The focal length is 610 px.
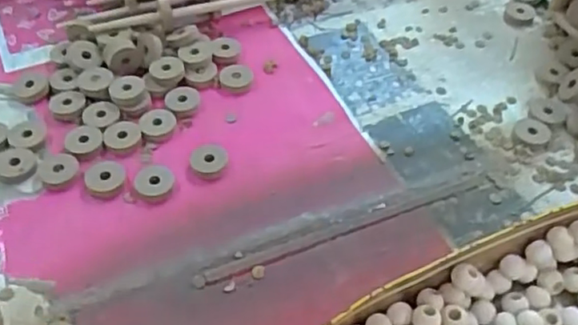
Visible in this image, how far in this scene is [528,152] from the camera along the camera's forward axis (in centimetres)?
57.6

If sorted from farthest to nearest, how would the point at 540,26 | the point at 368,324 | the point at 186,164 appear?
1. the point at 540,26
2. the point at 186,164
3. the point at 368,324

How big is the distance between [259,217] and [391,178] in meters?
0.128

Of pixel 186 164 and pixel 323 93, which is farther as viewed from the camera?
pixel 323 93

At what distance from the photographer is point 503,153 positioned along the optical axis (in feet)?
1.900

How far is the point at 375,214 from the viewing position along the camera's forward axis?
0.531 m

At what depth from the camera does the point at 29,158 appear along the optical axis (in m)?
0.565

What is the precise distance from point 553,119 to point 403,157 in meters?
0.157

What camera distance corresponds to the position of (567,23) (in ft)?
2.217

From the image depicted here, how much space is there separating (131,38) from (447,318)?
0.454 m

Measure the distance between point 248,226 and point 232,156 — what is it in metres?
0.079

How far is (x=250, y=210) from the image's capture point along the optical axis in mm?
535

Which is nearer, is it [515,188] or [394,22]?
[515,188]

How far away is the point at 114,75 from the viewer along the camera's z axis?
25.25 inches

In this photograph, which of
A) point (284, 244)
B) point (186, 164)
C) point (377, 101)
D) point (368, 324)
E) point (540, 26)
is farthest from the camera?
point (540, 26)

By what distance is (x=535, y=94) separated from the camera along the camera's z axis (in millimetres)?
629

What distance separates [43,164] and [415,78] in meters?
0.384

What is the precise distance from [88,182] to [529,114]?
429 mm

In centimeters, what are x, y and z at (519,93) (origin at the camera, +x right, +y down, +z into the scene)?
(23.9, -7.2, 63.1)

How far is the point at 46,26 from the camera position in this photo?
710 millimetres

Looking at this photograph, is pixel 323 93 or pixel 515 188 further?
pixel 323 93

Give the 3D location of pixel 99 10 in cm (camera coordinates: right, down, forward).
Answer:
(-22.5, -18.1, 72.3)

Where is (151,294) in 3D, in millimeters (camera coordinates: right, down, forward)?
(-109, 104, 480)
